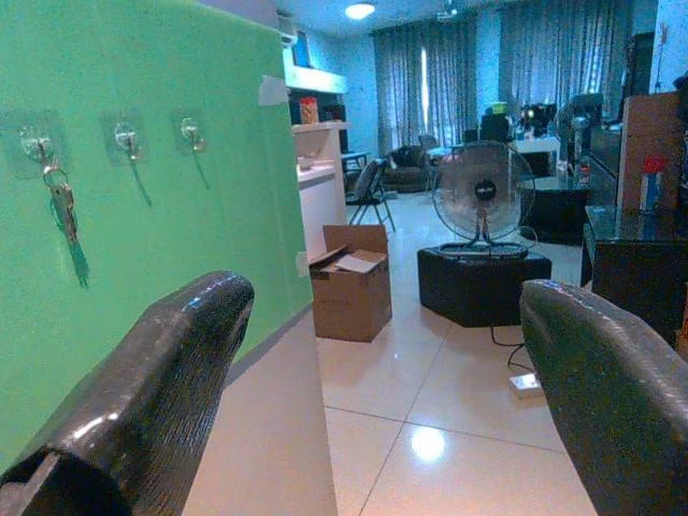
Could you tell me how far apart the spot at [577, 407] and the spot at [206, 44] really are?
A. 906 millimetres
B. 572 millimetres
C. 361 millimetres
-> B
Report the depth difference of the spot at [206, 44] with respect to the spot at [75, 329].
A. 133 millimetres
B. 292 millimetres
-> A
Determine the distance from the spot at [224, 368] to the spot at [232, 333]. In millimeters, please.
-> 7 millimetres
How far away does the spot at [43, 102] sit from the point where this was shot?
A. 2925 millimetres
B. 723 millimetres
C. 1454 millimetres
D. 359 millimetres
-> D
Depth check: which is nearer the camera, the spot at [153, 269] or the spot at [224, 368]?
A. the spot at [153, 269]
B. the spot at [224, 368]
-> B
